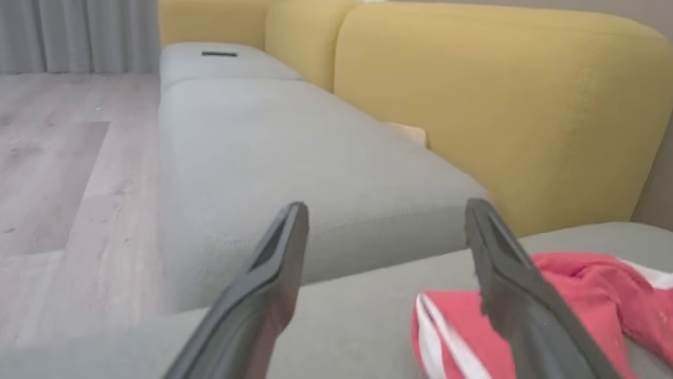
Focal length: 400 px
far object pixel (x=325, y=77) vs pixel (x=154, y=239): pixel (x=325, y=77)
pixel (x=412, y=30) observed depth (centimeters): 107
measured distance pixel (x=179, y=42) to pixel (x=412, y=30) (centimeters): 175
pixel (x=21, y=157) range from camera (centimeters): 161
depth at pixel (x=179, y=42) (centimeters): 237
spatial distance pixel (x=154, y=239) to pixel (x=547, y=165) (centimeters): 99
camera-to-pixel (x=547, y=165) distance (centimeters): 69
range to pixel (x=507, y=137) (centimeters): 76
